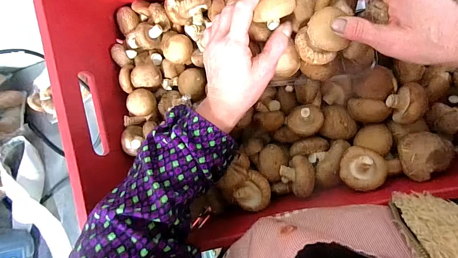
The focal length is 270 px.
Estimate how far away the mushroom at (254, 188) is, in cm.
33.6
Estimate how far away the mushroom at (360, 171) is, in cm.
30.5
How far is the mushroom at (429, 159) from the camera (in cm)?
29.2
